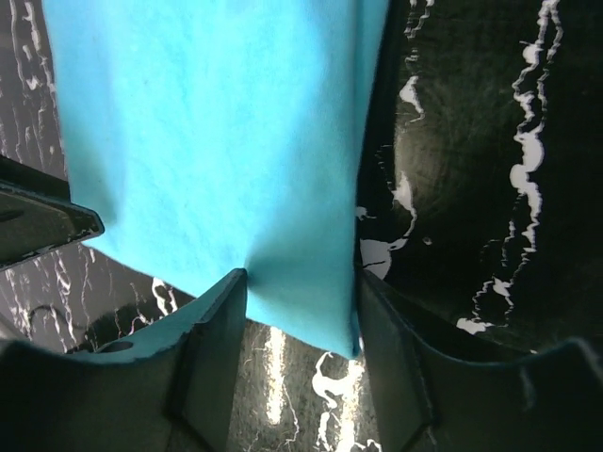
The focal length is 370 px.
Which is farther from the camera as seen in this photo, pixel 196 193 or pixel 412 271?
pixel 196 193

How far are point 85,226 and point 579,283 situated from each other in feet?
0.71

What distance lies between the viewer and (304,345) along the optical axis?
0.601 ft

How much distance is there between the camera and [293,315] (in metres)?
0.15

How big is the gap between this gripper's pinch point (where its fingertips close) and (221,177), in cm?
5.4

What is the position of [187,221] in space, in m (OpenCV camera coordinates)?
(-0.057, -0.004, 0.176)

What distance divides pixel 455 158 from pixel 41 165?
12.52 inches

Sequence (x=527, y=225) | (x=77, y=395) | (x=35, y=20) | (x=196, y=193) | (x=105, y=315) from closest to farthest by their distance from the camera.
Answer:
(x=77, y=395) < (x=527, y=225) < (x=196, y=193) < (x=35, y=20) < (x=105, y=315)

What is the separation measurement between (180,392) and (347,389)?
12.2 cm

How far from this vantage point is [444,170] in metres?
0.12

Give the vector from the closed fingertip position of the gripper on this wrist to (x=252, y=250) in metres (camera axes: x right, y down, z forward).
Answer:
(-0.020, -0.011, 0.005)

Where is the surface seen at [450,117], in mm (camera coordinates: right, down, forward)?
(47, -36, 117)

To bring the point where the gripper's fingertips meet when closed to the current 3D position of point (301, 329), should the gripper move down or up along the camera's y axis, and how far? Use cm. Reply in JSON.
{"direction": "down", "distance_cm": 2.2}

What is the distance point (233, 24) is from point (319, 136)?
52mm

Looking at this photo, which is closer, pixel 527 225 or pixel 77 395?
pixel 77 395

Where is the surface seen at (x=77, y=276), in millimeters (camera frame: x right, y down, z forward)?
(-197, 40, 317)

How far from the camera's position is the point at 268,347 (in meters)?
0.20

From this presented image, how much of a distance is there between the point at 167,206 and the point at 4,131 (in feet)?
0.83

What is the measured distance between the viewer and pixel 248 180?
0.15 meters

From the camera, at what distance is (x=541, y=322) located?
118 mm

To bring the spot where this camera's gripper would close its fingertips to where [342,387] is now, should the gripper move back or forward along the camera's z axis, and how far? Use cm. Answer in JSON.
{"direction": "forward", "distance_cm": 2.7}

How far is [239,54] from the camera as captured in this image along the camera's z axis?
132mm

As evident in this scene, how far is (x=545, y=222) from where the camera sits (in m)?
0.11

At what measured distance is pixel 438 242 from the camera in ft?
0.43

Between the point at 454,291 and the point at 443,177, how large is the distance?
0.04 m

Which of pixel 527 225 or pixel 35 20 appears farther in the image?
pixel 35 20

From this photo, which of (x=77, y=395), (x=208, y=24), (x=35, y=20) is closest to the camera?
(x=77, y=395)
